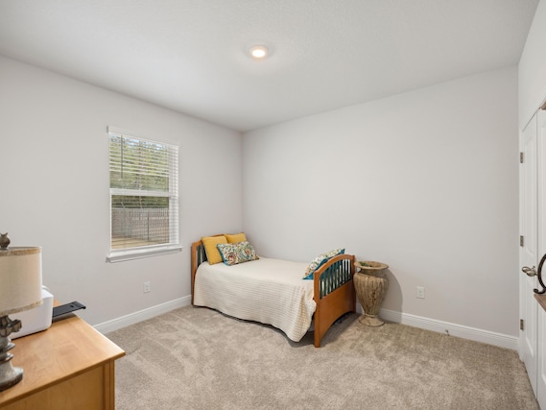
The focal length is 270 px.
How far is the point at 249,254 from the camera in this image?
12.5 feet

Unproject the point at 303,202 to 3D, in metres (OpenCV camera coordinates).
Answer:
(0.43, -0.04, 3.82)

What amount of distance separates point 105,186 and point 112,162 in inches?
11.1

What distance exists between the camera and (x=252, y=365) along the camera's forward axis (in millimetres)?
2237

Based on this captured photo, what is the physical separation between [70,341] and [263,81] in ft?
8.33

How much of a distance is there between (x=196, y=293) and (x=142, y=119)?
2249 millimetres

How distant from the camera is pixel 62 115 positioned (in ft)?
8.26

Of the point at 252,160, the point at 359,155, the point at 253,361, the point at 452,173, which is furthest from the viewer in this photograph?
the point at 252,160

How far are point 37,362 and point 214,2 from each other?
207cm

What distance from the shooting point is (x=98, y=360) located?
3.57ft

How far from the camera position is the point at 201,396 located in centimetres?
188

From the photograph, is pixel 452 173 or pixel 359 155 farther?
pixel 359 155

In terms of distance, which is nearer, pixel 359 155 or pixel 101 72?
pixel 101 72

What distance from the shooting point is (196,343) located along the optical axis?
2585 mm

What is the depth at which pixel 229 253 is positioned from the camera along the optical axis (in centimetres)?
362

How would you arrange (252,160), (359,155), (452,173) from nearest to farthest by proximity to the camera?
(452,173) → (359,155) → (252,160)

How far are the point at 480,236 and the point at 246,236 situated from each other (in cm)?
304

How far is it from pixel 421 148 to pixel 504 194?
0.83m

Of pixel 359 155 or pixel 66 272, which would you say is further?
pixel 359 155

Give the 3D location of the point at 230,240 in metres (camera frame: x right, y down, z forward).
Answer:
(-0.63, 0.53, 4.02)

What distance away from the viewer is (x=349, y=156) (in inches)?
135

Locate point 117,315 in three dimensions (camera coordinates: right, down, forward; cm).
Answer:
(-168, 119, 289)

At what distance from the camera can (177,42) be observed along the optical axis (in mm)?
2077
